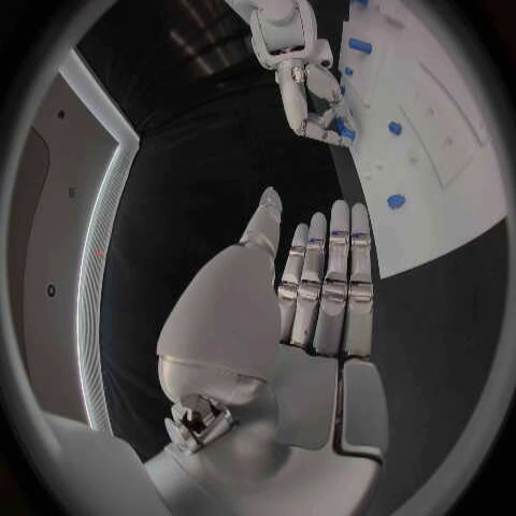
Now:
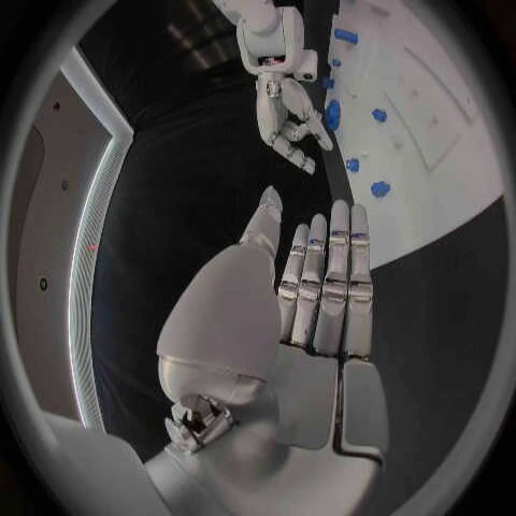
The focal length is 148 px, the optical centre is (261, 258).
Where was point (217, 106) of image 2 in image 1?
[223, 112]
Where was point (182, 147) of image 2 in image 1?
[189, 153]
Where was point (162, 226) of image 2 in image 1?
[171, 232]
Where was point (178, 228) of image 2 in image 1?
[188, 234]
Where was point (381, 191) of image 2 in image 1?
[396, 203]
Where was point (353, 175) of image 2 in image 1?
[367, 185]
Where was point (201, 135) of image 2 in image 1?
[208, 141]
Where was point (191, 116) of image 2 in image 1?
[198, 122]
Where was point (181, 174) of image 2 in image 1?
[189, 180]
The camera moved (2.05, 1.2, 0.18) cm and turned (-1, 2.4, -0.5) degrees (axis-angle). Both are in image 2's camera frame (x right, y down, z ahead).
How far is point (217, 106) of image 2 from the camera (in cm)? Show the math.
Same point in image 1: (223, 112)
Lens distortion: too large to triangulate
Depth ≈ 100.8 cm
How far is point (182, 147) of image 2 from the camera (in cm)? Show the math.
Same point in image 1: (189, 153)
Lens distortion: too large to triangulate
Depth ≈ 94.9 cm
